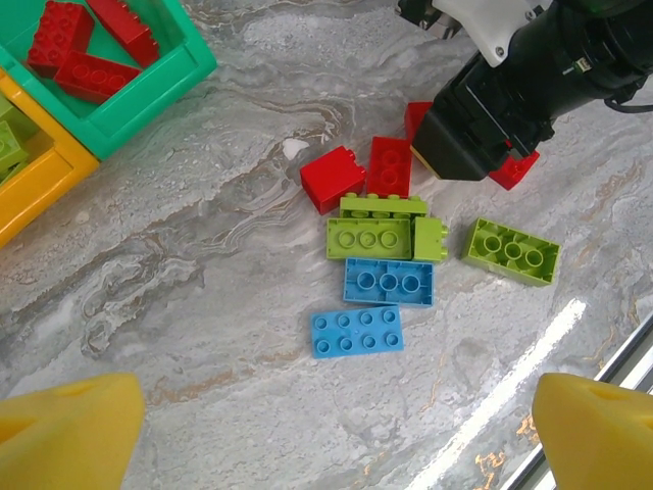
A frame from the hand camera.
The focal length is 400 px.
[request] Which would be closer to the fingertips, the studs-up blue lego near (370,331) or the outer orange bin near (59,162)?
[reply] studs-up blue lego
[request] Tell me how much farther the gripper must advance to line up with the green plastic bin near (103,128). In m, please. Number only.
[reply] 0.232
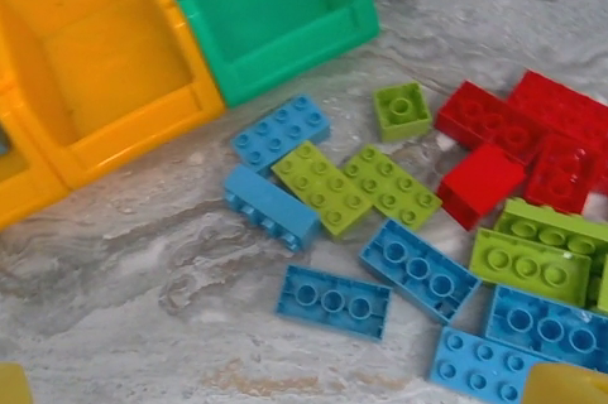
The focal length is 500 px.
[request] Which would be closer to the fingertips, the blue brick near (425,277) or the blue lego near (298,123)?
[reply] blue brick
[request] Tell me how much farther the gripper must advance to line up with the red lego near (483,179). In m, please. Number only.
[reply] 0.204
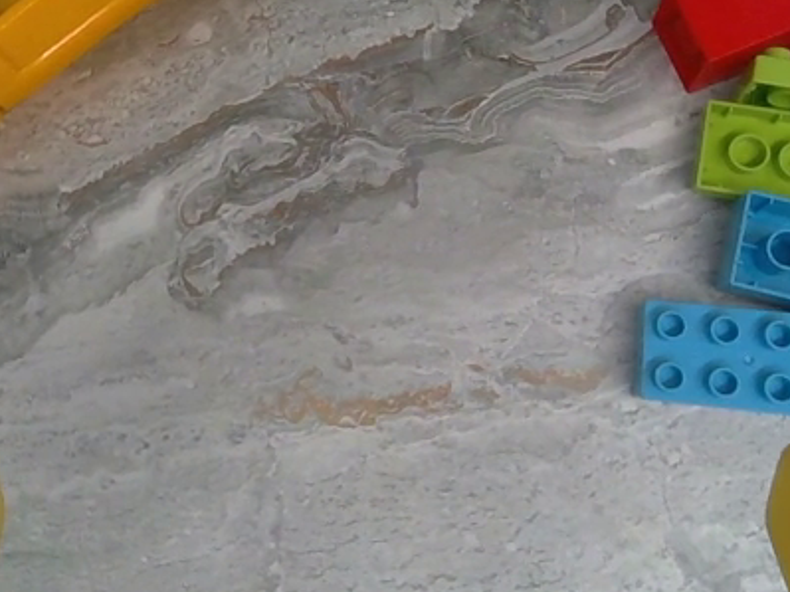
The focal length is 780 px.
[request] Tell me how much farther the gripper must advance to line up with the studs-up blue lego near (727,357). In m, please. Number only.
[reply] 0.130
